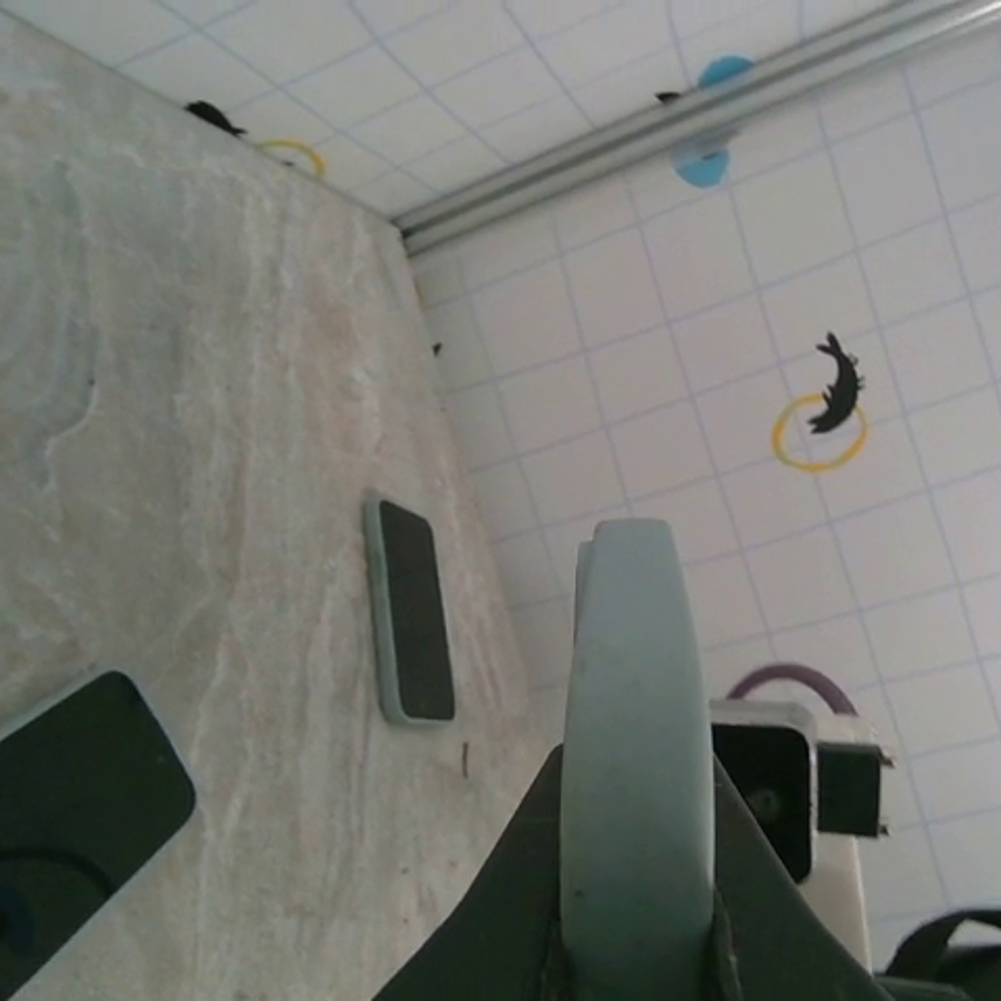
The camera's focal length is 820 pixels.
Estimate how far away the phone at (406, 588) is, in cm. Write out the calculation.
Real span ≈ 14.6 cm
Opposite edges: (399, 507), (419, 723)
Apparent span = √((419 − 399)² + (723 − 507)²) = 217 px
Depth = focal length × real span / apparent span = 820 × 14.6 / 217 = 55.2 cm
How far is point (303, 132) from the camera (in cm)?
57.5
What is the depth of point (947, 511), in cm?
68.5
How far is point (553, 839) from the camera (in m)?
0.070
